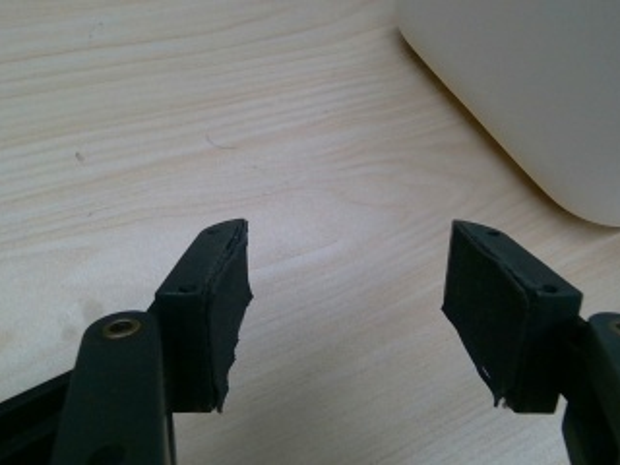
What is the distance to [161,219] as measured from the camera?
157 millimetres

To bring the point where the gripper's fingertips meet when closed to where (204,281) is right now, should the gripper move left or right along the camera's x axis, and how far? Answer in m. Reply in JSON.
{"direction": "left", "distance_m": 0.029}

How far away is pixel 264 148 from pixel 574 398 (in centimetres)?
14.3

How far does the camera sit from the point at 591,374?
0.064 meters

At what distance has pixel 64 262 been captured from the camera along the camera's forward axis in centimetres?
14.5

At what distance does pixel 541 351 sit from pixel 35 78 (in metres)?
0.220

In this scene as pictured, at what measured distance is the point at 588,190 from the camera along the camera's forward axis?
6.15 inches

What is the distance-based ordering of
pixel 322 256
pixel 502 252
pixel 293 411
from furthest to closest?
pixel 322 256, pixel 293 411, pixel 502 252

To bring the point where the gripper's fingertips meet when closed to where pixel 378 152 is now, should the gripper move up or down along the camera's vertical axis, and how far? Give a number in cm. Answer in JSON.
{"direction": "up", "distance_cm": 4.3}

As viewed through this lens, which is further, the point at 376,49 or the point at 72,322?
the point at 376,49

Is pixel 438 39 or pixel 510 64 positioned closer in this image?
pixel 510 64

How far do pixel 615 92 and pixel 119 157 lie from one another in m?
0.179

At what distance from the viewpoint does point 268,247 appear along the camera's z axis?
156mm

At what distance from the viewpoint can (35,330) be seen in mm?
133

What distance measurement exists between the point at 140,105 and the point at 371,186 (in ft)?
0.353

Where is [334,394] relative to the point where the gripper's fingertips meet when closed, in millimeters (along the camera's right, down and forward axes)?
(-3, 43, 18)

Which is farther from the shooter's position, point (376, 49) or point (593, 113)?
point (376, 49)

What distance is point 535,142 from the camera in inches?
6.54

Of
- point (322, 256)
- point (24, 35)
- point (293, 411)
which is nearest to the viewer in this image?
point (293, 411)

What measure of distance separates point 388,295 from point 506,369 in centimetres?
7.4

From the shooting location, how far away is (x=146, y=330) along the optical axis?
68mm

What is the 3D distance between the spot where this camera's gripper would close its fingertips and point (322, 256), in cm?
4.3

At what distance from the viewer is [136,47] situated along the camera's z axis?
206 mm

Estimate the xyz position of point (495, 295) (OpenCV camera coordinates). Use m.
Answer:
(0.036, 0.012, 0.081)

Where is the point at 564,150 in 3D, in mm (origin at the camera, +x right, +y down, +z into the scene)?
(96, -31, 156)

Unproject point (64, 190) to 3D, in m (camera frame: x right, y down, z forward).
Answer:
(-0.093, -0.016, 0.160)

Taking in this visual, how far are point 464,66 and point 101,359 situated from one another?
0.599 feet
